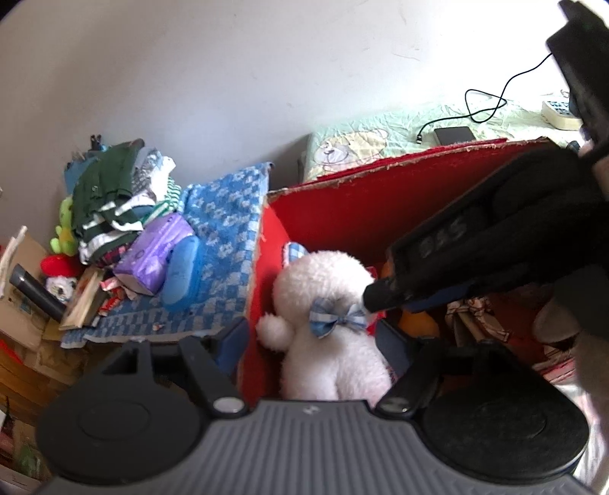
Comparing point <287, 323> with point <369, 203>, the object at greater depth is point <369, 203>.
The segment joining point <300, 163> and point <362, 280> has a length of 22 in.
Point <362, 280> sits 7 in from the camera.
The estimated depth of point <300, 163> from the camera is 27 in.
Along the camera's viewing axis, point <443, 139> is 17 in out.
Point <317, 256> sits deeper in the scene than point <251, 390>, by 2 in.
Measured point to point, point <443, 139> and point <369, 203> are 11 in apart.
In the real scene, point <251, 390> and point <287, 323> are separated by 2 in, point to point.
